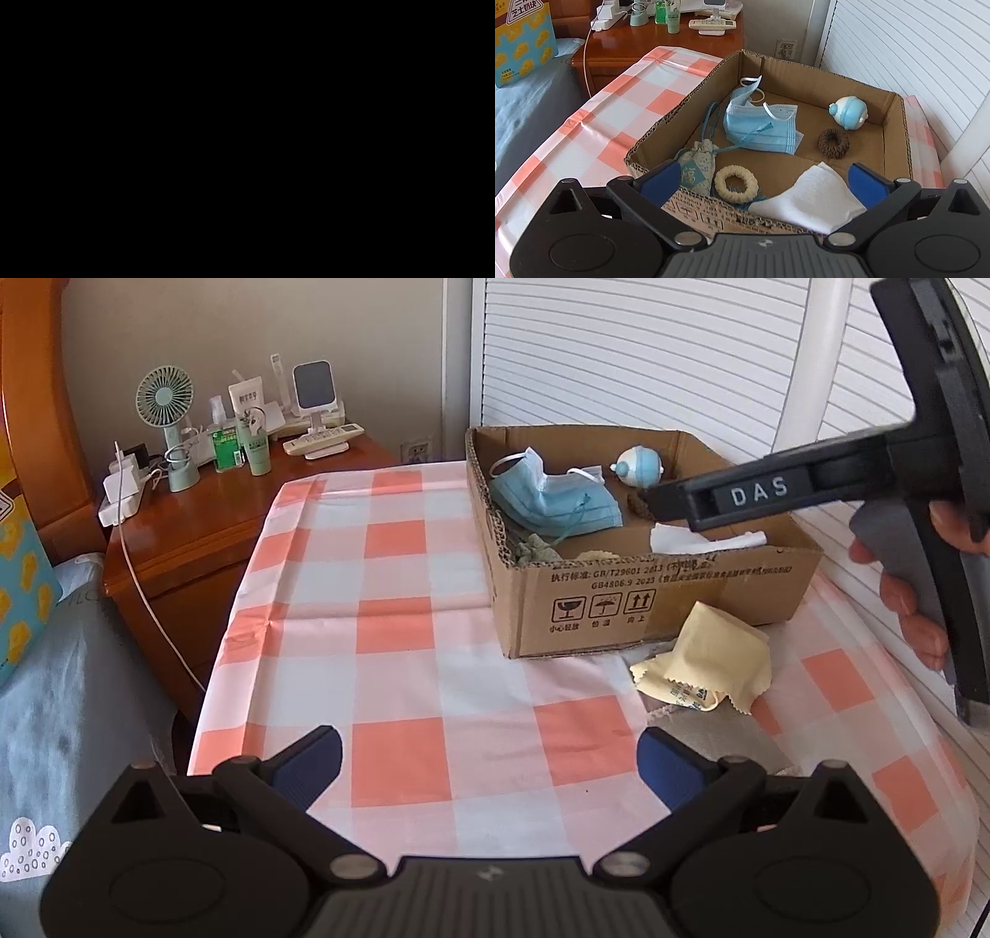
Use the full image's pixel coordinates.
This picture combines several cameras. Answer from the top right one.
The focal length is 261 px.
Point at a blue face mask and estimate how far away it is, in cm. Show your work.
Position in the image: (761, 126)
Edges: (725, 110), (796, 117)
Size in the image = sqrt((796 - 725)^2 + (117 - 110)^2) = 71 px
True size: about 8.7 cm
Distance = focal length * true size / size in the image = 261 * 8.7 / 71 = 32.0 cm
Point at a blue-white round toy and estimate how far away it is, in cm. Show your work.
Position in the image: (848, 113)
Edges: (837, 123), (861, 100)
Size in the image = sqrt((861 - 837)^2 + (123 - 100)^2) = 33 px
True size: about 4.7 cm
Distance = focal length * true size / size in the image = 261 * 4.7 / 33 = 37.2 cm
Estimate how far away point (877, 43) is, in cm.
63.4
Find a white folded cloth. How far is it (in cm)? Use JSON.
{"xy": [816, 195], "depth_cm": 23.8}
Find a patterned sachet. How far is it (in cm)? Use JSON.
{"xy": [697, 167], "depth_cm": 25.3}
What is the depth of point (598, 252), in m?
0.044
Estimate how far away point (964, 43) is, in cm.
34.2
